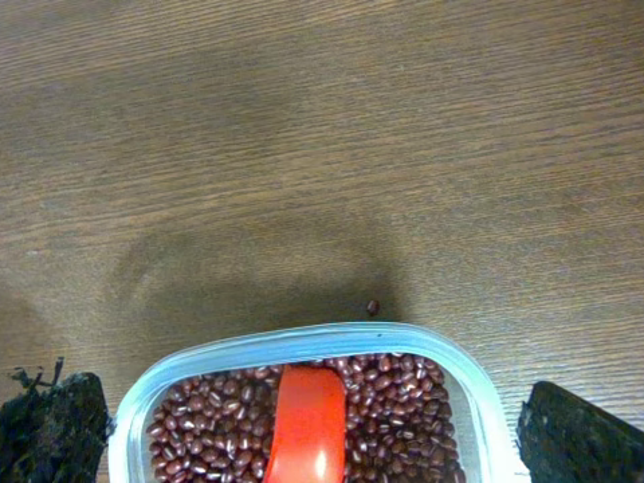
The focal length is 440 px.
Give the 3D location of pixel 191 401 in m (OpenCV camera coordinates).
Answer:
(-0.058, 0.072, 0.194)

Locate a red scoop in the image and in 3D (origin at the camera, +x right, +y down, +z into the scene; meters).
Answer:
(307, 430), at (-0.006, 0.078, 0.180)

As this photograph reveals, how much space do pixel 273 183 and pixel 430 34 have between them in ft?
0.411

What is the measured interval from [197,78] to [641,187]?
259 mm

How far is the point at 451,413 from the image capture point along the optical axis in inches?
7.79

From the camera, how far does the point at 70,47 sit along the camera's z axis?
268 mm

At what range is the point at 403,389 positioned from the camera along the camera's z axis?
0.201 meters

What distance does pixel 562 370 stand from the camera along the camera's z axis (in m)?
0.234

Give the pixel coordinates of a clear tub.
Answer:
[231,352]

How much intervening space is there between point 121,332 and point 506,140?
0.813 ft

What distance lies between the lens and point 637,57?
24.0cm

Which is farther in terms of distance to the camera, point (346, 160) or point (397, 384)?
point (346, 160)

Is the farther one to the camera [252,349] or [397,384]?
[397,384]

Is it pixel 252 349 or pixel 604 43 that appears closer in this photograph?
pixel 252 349

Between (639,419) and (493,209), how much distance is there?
5.31 inches

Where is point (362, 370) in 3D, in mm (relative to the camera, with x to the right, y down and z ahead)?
(19, 60, 203)

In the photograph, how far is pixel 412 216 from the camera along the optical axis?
244mm

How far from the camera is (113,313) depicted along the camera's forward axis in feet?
0.845

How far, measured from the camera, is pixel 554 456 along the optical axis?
8.4 centimetres
